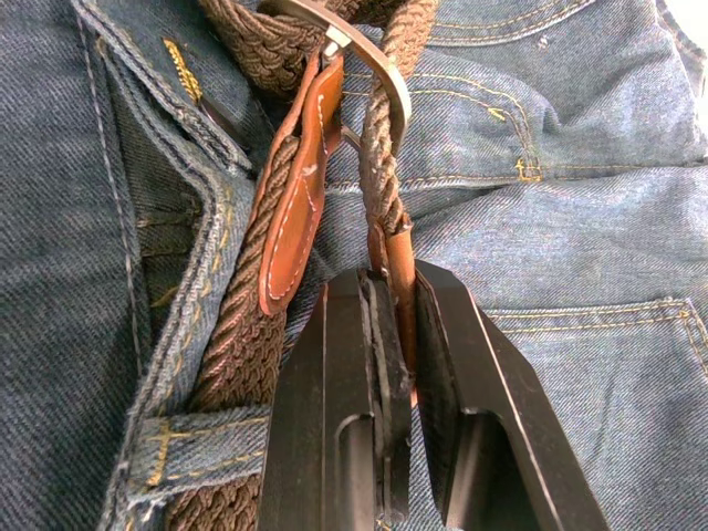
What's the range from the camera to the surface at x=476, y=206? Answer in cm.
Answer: 15.5 centimeters.
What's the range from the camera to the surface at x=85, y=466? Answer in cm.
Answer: 8.2 centimeters.
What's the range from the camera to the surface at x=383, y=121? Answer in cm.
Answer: 9.0 centimeters.
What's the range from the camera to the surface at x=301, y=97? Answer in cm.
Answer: 9.2 centimeters.
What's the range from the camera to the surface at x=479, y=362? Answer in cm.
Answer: 6.4 centimeters.
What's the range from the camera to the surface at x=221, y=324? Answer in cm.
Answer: 8.3 centimeters.
